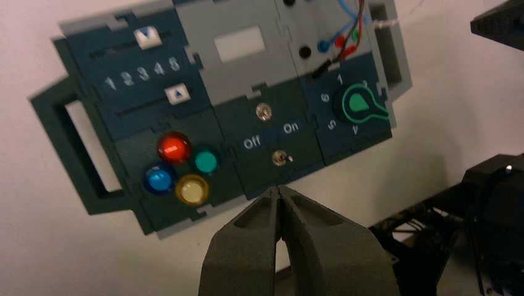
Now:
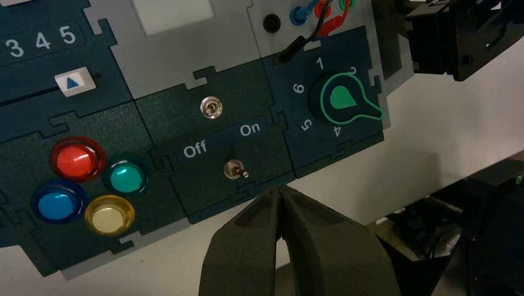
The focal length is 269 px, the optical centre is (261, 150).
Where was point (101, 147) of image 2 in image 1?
[189, 139]
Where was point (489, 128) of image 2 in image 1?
[486, 133]
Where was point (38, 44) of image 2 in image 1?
[155, 69]
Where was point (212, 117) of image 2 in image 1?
[264, 119]
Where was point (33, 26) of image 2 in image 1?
[154, 58]
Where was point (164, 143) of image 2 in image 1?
[231, 137]
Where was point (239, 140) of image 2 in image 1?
[283, 135]
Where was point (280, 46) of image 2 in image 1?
[311, 67]
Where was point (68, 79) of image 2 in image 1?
[175, 92]
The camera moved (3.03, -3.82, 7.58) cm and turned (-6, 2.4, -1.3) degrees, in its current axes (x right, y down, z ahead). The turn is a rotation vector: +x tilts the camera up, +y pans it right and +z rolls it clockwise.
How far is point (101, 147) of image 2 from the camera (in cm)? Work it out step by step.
Match in image 1: (189, 139)
Lens distortion: small
Corrected for the turn = (189, 139) rotated by (6, -2.4, 1.3) degrees = (177, 108)
Shift in x = 177 - 101 = 76 px
Pixels from centre = 177 - 261 = -84 px
Depth = (focal length * move right - pixels from centre * move ahead) / shift = (269 * 3.03 - (-84) * 7.58) / 76 = (815.07 - (-636.72)) / 76 = 1451.79 / 76 = 19.1 cm
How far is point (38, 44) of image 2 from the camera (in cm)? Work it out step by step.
Match in image 1: (155, 69)
Lens distortion: small
Corrected for the turn = (155, 69) rotated by (6, -2.4, 1.3) degrees = (140, 33)
Shift in x = 140 - 38 = 102 px
Pixels from centre = 140 - 261 = -121 px
Depth = (focal length * move right - pixels from centre * move ahead) / shift = (269 * 3.03 - (-121) * 7.58) / 102 = (815.07 - (-917.18)) / 102 = 1732.25 / 102 = 17.0 cm
